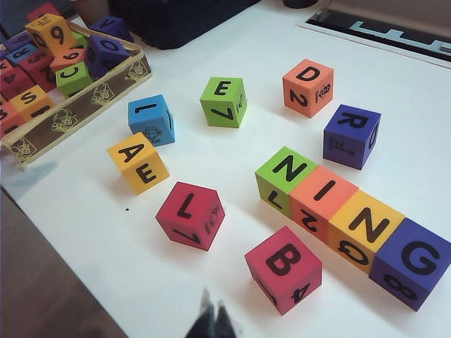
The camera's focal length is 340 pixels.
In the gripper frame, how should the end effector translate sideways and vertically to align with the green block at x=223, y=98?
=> left 32 millimeters, then down 70 millimeters
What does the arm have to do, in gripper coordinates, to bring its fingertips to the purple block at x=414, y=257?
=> right 150 millimeters, then down 129 millimeters, then forward 160 millimeters
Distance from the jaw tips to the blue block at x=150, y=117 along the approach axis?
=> 381 millimeters
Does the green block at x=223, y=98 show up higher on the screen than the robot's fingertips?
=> yes
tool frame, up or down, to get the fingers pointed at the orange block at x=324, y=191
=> down
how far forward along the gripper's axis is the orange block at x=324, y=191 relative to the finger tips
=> 234 millimeters
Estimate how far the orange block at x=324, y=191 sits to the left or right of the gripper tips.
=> right 83 millimeters
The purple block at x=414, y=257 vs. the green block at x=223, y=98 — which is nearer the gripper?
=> the purple block
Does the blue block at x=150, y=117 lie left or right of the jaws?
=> left
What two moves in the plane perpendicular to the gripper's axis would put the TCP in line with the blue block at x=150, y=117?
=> left 130 millimeters, then down 91 millimeters
